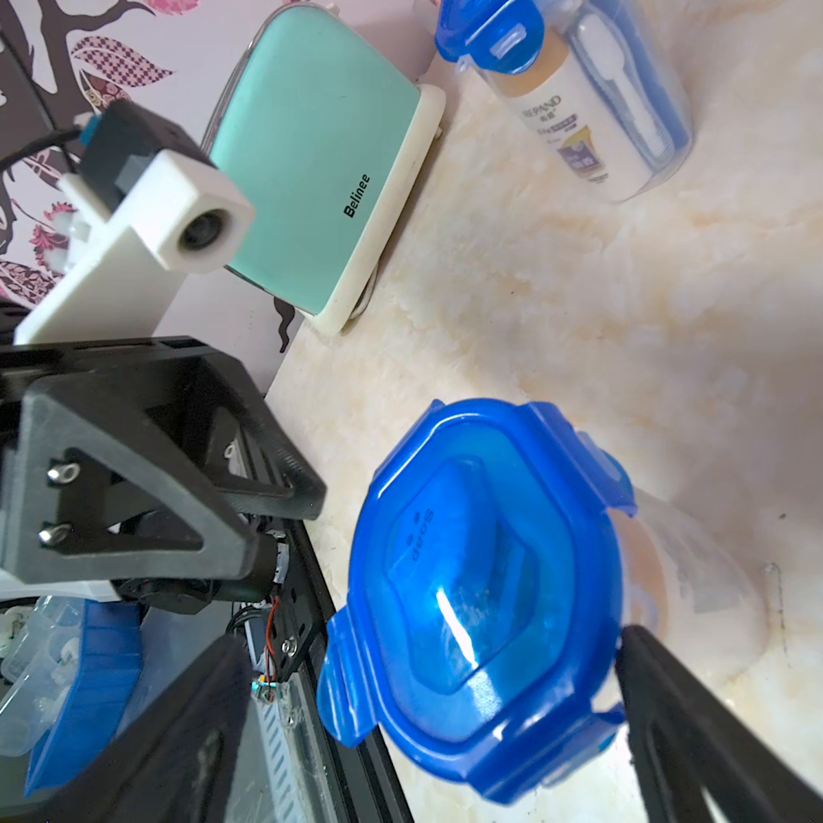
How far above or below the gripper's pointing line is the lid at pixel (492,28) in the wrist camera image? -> You need 5.2 inches up.
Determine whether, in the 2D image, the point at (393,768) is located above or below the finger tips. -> In the 2D image, the point at (393,768) is below the finger tips.
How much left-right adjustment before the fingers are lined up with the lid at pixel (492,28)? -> Probably 1.0 inches right.
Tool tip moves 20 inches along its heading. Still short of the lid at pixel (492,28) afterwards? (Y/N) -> N
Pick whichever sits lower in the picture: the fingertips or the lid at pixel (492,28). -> The fingertips are lower in the picture.
